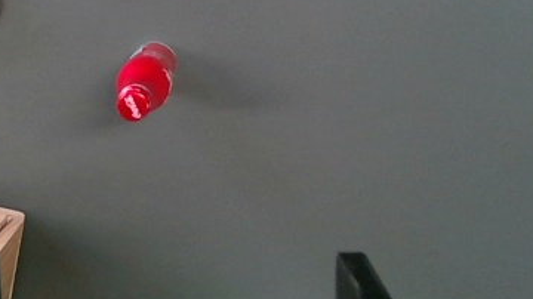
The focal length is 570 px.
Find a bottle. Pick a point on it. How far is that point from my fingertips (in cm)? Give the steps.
Where the fingertips would meet: at (161, 263), depth ~ 15.5 cm
Bottle: at (142, 85), depth ~ 49.0 cm
Forward = object depth - fingertip depth = 49.0 - 15.5 = 33.5 cm
Right of the fingertips ~ -3.7 cm
Down from the fingertips ~ -3.8 cm
Straight-line distance = sqrt(forward**2 + right**2 + down**2) = sqrt(33.5**2 + (-3.7)**2 + (-3.8)**2) = 33.9 cm
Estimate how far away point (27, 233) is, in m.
0.67
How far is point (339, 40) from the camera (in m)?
0.63
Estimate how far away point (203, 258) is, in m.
0.67
